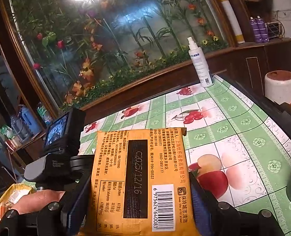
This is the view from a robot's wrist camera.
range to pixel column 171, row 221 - 7.7 cm
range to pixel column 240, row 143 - 22.7 cm
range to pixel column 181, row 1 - 102.6 cm
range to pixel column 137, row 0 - 103.3 cm
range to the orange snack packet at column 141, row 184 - 9.4 cm
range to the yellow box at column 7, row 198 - 33.5 cm
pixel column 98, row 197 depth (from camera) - 8.9 cm
